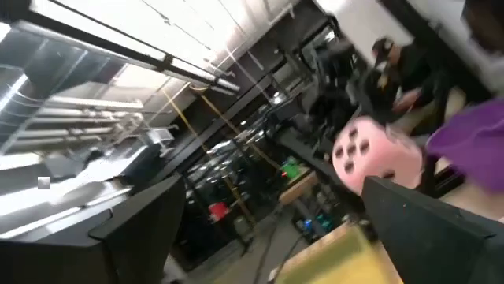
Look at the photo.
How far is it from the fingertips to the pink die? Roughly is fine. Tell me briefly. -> Looks like 247 mm.
